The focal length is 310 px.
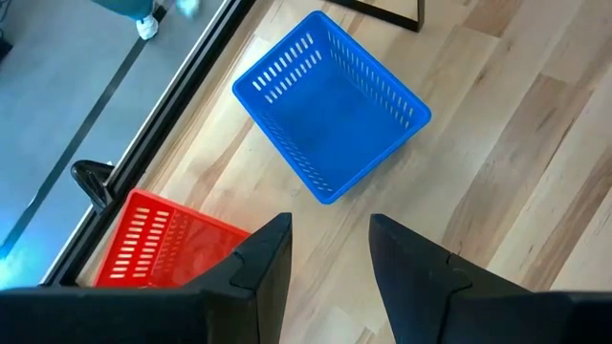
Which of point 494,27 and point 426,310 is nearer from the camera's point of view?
point 426,310

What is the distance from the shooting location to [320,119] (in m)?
0.326

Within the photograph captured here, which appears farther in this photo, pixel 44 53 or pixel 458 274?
pixel 44 53

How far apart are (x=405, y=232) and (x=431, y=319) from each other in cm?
2.6

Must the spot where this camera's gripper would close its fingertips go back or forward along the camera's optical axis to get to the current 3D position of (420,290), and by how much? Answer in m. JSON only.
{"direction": "back", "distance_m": 0.039}

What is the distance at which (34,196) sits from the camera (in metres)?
1.606

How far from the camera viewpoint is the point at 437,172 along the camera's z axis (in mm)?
286

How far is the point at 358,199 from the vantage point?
0.302 meters

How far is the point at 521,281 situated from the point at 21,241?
2.085 meters

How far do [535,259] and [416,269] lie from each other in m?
0.245

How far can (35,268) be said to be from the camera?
1.491m

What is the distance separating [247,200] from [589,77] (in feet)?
1.104

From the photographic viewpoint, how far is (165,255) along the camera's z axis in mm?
347

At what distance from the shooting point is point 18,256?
60.30 inches

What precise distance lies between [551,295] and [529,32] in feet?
1.120

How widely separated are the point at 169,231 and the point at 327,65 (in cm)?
25.6

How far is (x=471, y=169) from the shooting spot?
0.278 m

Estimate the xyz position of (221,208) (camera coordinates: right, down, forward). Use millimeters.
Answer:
(-96, 37, 341)

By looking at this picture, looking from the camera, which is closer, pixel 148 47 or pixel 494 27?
pixel 494 27

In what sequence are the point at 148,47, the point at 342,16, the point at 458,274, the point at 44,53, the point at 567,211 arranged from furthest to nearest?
the point at 44,53 → the point at 148,47 → the point at 342,16 → the point at 567,211 → the point at 458,274

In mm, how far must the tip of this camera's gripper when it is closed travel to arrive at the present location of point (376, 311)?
203

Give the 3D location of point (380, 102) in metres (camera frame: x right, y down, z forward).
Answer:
(0.071, -0.072, 0.307)

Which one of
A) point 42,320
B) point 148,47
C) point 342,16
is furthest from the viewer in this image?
point 148,47

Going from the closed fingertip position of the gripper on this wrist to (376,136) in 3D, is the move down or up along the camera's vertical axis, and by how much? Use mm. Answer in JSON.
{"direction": "up", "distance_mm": 57}

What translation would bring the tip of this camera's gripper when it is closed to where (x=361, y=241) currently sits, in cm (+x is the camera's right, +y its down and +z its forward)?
(4.0, 4.4, 18.2)

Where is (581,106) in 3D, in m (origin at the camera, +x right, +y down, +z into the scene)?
(0.235, -0.059, 0.263)

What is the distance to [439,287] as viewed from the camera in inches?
2.46
